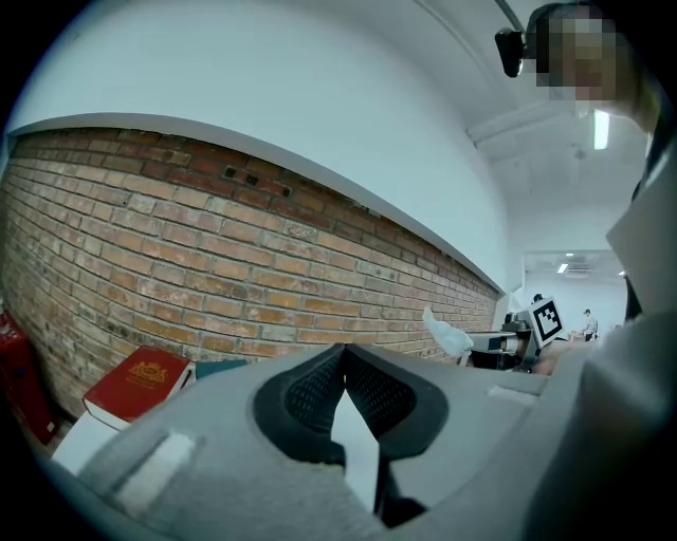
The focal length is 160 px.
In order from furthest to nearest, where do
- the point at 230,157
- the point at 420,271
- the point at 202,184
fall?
1. the point at 420,271
2. the point at 230,157
3. the point at 202,184

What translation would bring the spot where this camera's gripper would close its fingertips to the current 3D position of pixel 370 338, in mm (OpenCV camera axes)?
(127, 259, 556)

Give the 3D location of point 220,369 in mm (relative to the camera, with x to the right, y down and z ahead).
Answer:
(-318, 270, 324)

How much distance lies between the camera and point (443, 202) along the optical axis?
2.300ft

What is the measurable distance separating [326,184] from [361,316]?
0.517 meters

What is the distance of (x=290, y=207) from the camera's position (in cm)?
49.9

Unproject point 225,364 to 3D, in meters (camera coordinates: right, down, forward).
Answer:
(-0.324, 0.272, 0.355)

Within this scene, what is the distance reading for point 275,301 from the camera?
19.02 inches

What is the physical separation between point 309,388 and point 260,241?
479 mm

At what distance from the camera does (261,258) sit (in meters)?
0.463

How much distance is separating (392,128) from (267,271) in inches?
30.10

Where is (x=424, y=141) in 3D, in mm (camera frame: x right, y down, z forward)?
(444, -671, 648)

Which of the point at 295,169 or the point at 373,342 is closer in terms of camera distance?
the point at 295,169

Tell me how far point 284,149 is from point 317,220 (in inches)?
9.91

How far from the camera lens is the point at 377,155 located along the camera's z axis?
0.491 metres

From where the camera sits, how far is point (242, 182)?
1.387 ft

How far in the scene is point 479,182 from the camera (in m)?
1.071

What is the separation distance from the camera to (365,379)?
7.8 cm

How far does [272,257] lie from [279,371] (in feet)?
1.510

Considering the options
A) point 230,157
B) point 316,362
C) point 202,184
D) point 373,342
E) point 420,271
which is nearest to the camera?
point 316,362

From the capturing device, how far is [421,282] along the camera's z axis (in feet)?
2.705

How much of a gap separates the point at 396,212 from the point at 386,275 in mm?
274

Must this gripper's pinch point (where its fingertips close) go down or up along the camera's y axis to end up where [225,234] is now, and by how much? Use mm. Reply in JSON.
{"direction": "up", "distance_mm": 156}

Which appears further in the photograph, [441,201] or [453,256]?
[453,256]

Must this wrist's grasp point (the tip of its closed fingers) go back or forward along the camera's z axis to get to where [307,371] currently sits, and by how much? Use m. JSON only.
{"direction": "back", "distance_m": 0.044}

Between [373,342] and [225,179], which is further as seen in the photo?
[373,342]

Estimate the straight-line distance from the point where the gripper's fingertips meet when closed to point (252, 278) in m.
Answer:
0.438
